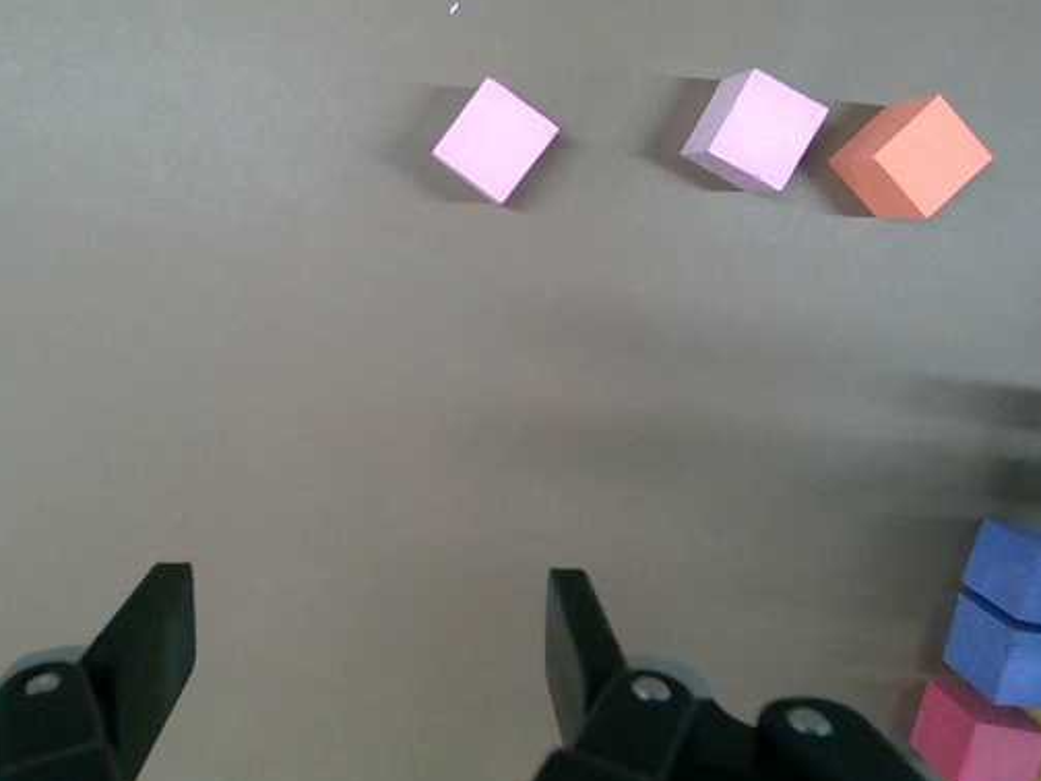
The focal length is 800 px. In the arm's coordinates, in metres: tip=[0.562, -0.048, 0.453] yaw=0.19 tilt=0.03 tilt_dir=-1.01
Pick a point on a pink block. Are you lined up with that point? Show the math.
Pink block: at (498, 137)
Going straight down, the gripper lands at: (400, 334)
Offset right in the picture ≈ 0.071 m
Offset up in the picture ≈ 0.140 m
Picture right, in the arm's axes = (cos(yaw), sin(yaw)) = (cos(0.19), sin(0.19)) = (0.982, 0.189)
Picture up, in the arm's axes = (-sin(yaw), cos(yaw)) = (-0.189, 0.982)
Move = offset right × picture right + offset up × picture up = 0.071 × (0.982, 0.189) + 0.140 × (-0.189, 0.982) = (0.043, 0.151) m
New position = tip + move = (0.562, -0.048) + (0.043, 0.151) = (0.605, 0.103) m
Length of the move = √(0.043² + 0.151²) = 0.157 m
Lined up (within 0.02 m)? 0.157 ≥ 0.02, so no
